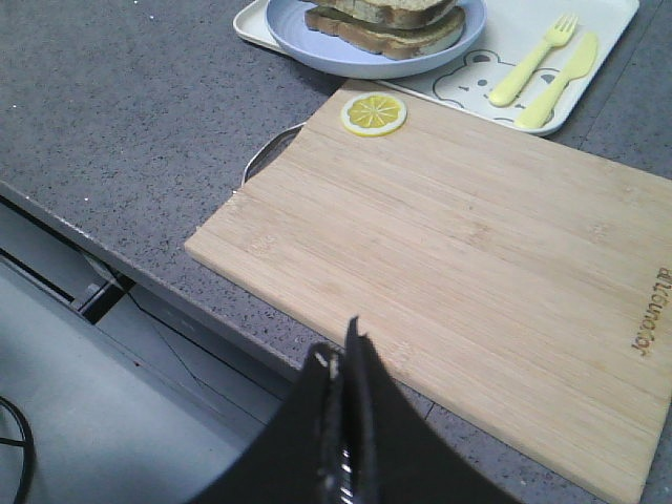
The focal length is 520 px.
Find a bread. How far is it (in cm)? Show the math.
Position in the image: (397, 44)
Endpoints: (323, 32), (460, 33)
Size in the image = √((460 - 323)² + (33 - 32)²) = 137 px
Real size ≈ 13.8 cm
Distance from the camera = focal length · real size / size in the image = 520 · 13.8 / 137 = 52.4 cm
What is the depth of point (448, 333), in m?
0.33
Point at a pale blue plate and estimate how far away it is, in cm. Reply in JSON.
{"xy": [320, 57], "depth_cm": 48.1}
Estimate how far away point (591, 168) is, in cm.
40.5
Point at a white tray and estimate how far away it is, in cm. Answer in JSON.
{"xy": [460, 84], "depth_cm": 50.2}
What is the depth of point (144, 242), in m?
0.42
